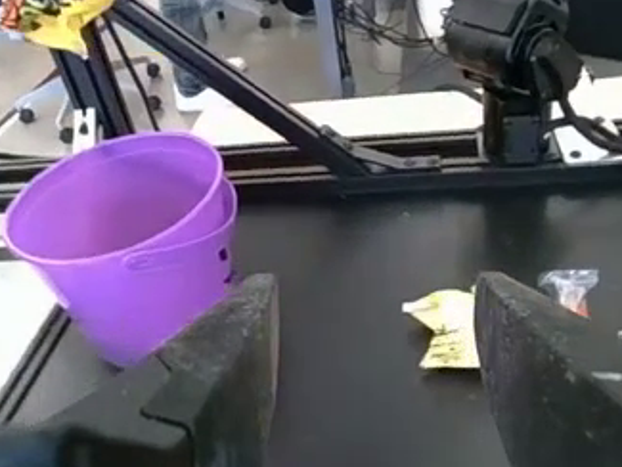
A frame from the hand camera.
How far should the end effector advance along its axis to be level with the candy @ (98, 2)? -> roughly 179 mm
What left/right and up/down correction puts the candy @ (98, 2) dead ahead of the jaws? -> left 102 mm / up 45 mm
